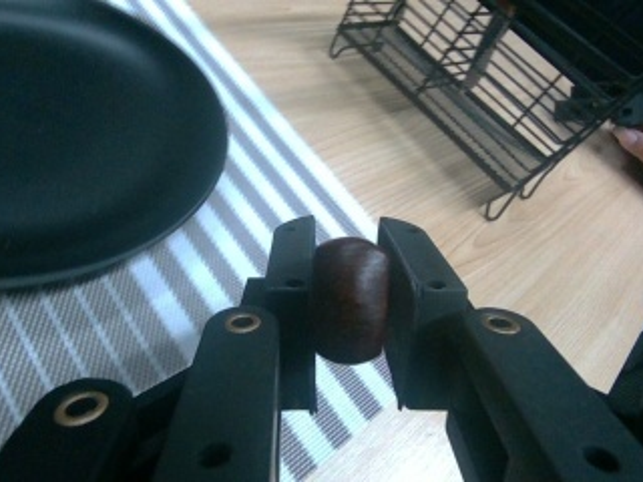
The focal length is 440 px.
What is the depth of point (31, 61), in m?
0.246
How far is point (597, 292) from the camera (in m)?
0.341
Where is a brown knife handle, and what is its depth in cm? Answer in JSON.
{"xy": [350, 300], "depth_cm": 8.5}
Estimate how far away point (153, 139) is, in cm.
24.7
